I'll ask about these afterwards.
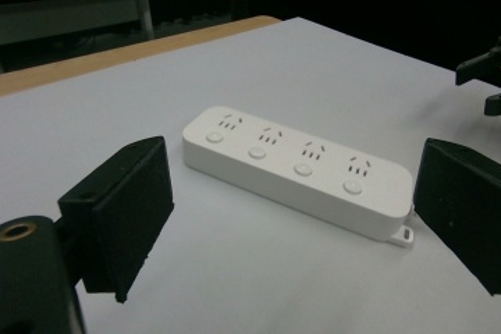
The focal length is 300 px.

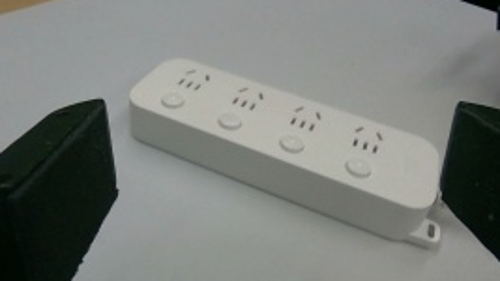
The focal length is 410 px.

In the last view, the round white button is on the right.
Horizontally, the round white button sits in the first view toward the right.
